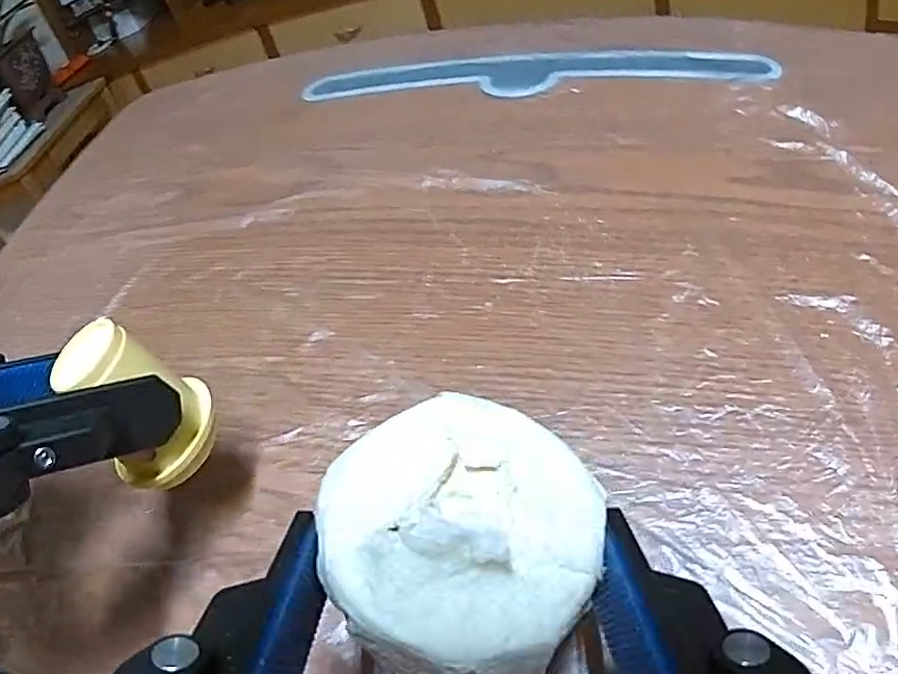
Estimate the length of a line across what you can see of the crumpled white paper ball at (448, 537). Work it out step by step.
Physical size ≈ 5.1 cm
Edges: (335, 458), (577, 627)
Size in pixels = √((577 - 335)² + (627 - 458)²) = 295 px
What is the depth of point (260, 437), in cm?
20.5
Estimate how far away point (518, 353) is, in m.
0.201
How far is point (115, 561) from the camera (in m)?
0.189
